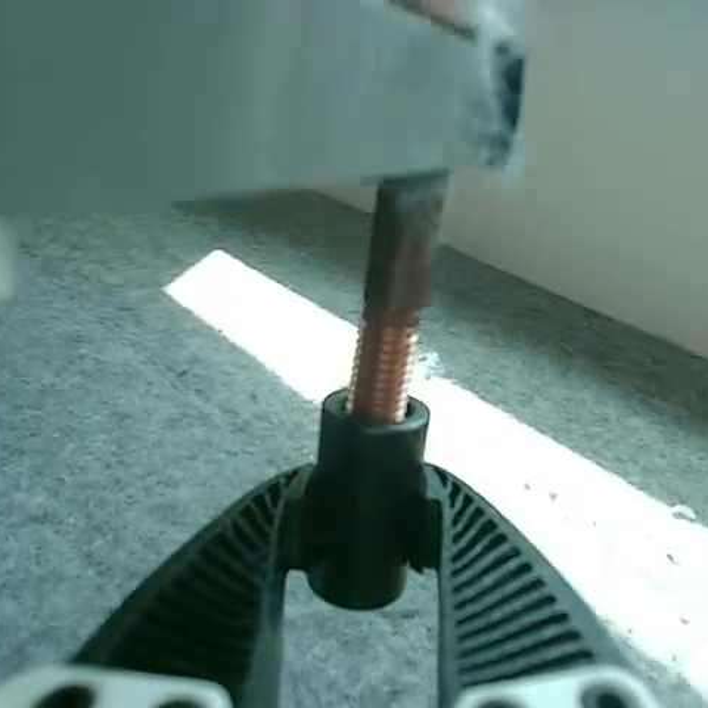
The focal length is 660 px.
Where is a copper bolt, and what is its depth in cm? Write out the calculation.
Pixel: (407, 210)
Opposite edges: (364, 292), (429, 300)
Span in pixels = sqrt((429 - 364)^2 + (300 - 292)^2) = 65 px
Actual span: about 1.0 cm
Depth = focal length * actual span / span in pixels = 660 * 1.0 / 65 = 10.2 cm
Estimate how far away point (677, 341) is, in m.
0.487
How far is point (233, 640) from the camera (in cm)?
8.1
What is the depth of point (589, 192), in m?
0.498
